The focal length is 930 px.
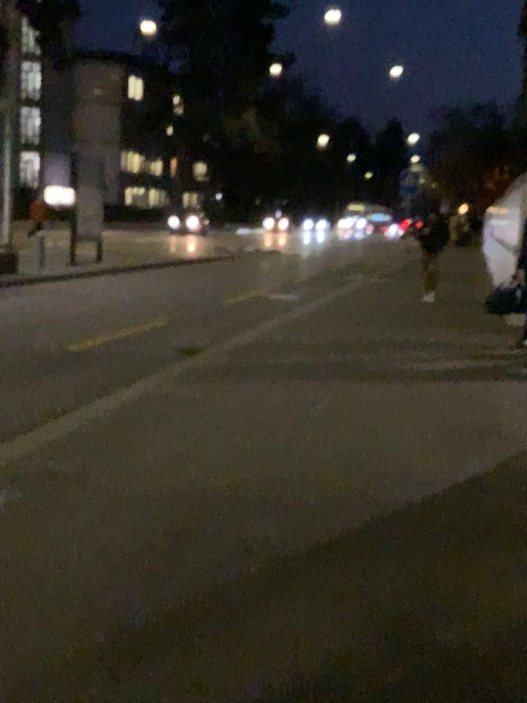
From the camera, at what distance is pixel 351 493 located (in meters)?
4.68

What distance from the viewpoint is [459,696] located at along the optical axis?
2739 mm

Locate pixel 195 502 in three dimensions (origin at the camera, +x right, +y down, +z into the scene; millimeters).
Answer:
(-320, 714, 4419)

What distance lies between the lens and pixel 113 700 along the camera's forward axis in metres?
2.60

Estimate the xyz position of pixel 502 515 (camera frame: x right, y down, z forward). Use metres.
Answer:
(1.14, 0.78, 4.45)

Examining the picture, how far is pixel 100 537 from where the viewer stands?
3892mm

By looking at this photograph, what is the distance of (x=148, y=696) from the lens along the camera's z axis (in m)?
2.63

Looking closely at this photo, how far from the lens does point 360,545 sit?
393 cm

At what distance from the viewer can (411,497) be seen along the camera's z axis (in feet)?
15.2

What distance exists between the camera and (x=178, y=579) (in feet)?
11.4

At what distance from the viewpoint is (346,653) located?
9.72 ft
